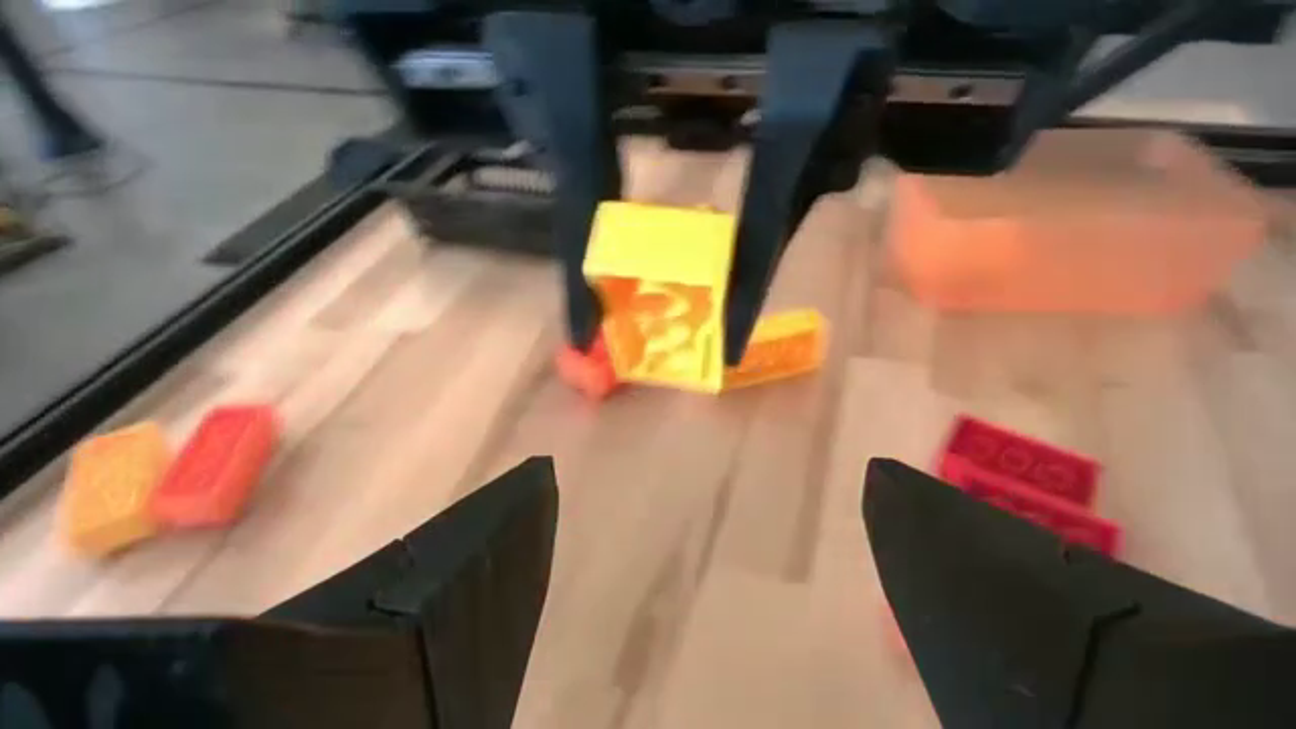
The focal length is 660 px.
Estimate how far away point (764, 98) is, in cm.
15.0
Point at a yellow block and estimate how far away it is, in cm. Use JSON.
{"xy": [659, 254], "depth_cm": 14.4}
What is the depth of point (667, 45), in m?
0.170
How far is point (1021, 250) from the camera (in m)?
0.372
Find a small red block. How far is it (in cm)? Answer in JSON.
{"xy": [993, 454], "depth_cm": 29.3}
